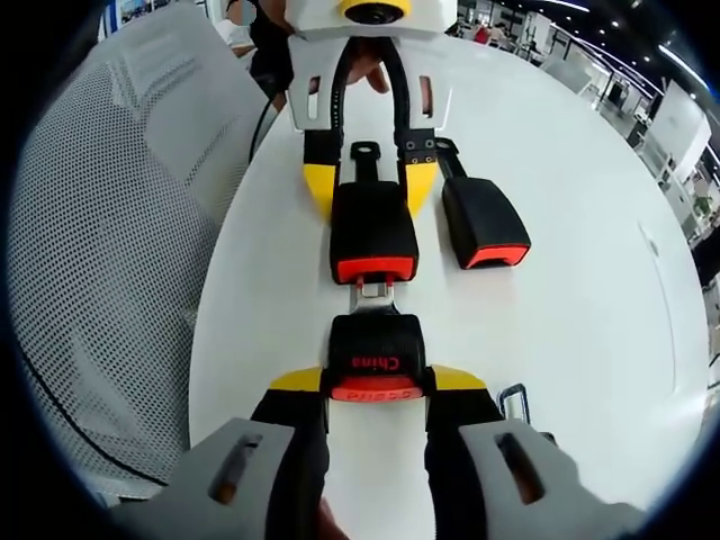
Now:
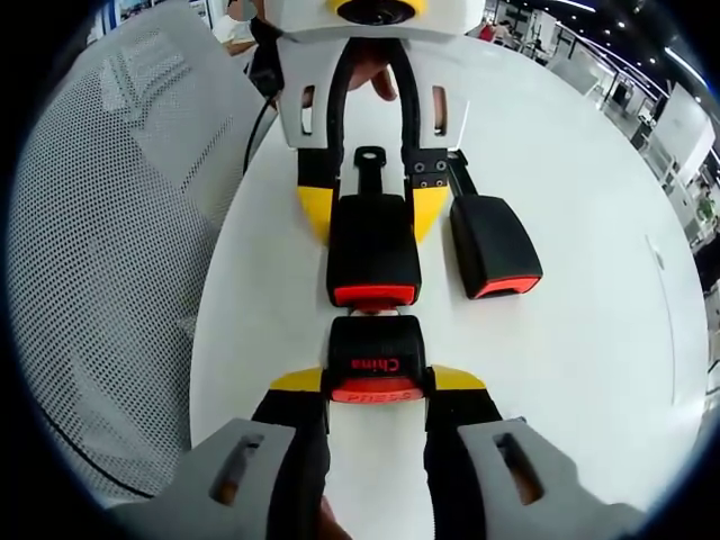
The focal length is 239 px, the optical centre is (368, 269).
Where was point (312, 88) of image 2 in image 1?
[318, 78]
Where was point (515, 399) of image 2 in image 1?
[514, 368]
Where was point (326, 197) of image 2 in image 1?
[329, 174]
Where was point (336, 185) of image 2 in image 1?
[338, 165]
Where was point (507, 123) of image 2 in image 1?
[497, 116]
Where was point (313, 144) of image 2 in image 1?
[318, 126]
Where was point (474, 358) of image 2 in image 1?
[470, 325]
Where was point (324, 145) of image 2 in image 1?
[328, 127]
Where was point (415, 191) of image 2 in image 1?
[408, 167]
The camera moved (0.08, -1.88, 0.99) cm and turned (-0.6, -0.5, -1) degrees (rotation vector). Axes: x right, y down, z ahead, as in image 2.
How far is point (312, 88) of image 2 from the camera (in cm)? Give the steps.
Same point in image 1: (318, 78)
Lens distortion: too large to triangulate
Depth ~ 9.2 cm
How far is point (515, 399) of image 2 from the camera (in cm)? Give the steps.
Same point in image 1: (514, 368)
Lens distortion: too large to triangulate
Depth ~ 11.5 cm
